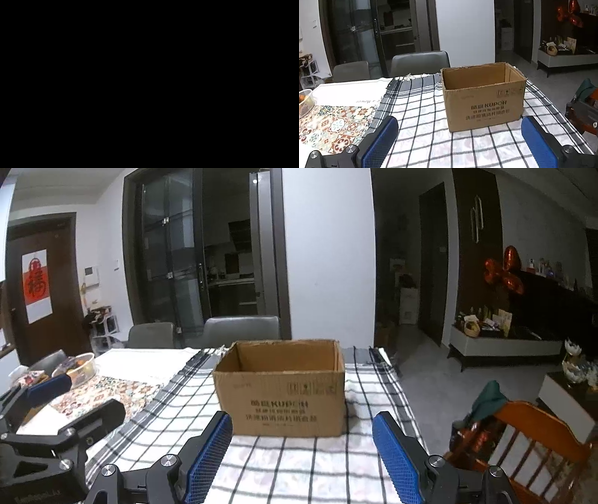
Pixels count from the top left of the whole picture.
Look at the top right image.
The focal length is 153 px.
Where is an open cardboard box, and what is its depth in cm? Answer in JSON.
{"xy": [484, 96], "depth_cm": 39.1}
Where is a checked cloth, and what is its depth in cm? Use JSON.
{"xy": [436, 166], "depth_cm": 32.5}
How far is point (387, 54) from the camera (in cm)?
338.1
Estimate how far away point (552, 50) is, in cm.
209.4
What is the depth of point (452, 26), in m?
1.488
